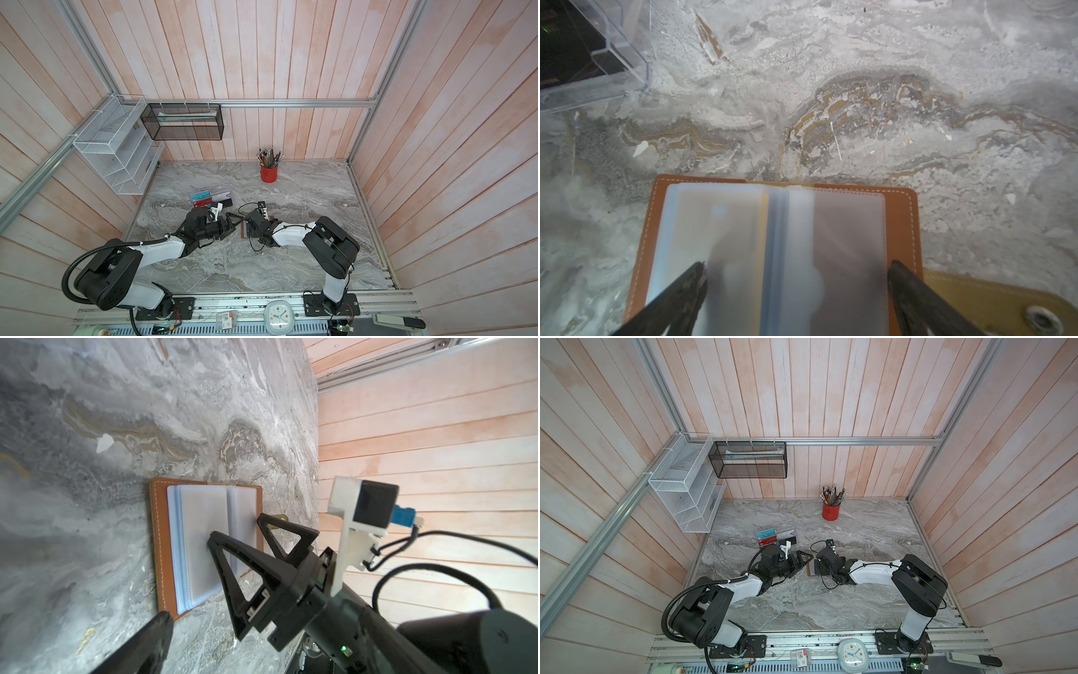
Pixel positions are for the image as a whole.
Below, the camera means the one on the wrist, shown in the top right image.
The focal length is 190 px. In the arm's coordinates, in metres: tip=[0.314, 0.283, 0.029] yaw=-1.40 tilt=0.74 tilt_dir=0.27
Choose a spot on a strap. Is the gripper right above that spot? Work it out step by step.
Strap: pixel (1005, 302)
Spot straight below the gripper: (795, 269)
Offset right in the image: about 0.110 m
Offset up in the image: about -0.016 m
Image right, in the arm's axes = (cos(yaw), sin(yaw)) = (cos(-1.40), sin(-1.40)) = (0.170, -0.985)
Image up, in the arm's axes = (-sin(yaw), cos(yaw)) = (0.985, 0.170)
Move = offset right * image right + offset up * image up = 0.110 * (0.170, -0.985) + (-0.016) * (0.985, 0.170) = (0.003, -0.111) m
Goal = tip + move = (0.314, 0.283) + (0.003, -0.111) = (0.317, 0.172) m
Length of the move = sqrt(0.003^2 + (-0.111)^2) = 0.111 m
Lined up (within 0.02 m)? 0.111 >= 0.02, so no
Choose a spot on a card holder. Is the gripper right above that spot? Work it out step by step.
Card holder: pixel (903, 222)
Spot straight below the gripper: (795, 269)
Offset right in the image: about 0.062 m
Offset up in the image: about 0.022 m
Image right, in the arm's axes = (cos(yaw), sin(yaw)) = (cos(-1.40), sin(-1.40)) = (0.170, -0.985)
Image up, in the arm's axes = (-sin(yaw), cos(yaw)) = (0.985, 0.170)
Move = offset right * image right + offset up * image up = 0.062 * (0.170, -0.985) + 0.022 * (0.985, 0.170) = (0.032, -0.057) m
Goal = tip + move = (0.314, 0.283) + (0.032, -0.057) = (0.346, 0.226) m
Length of the move = sqrt(0.032^2 + (-0.057)^2) = 0.065 m
Lined up (within 0.02 m)? 0.065 >= 0.02, so no
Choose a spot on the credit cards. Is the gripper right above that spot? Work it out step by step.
Credit cards: pixel (697, 224)
Spot straight below the gripper: (795, 269)
Offset right in the image: about -0.055 m
Offset up in the image: about 0.022 m
Image right, in the arm's axes = (cos(yaw), sin(yaw)) = (cos(-1.40), sin(-1.40)) = (0.170, -0.985)
Image up, in the arm's axes = (-sin(yaw), cos(yaw)) = (0.985, 0.170)
Move = offset right * image right + offset up * image up = -0.055 * (0.170, -0.985) + 0.022 * (0.985, 0.170) = (0.012, 0.058) m
Goal = tip + move = (0.314, 0.283) + (0.012, 0.058) = (0.326, 0.341) m
Length of the move = sqrt(0.012^2 + 0.058^2) = 0.059 m
Lined up (within 0.02 m)? 0.059 >= 0.02, so no
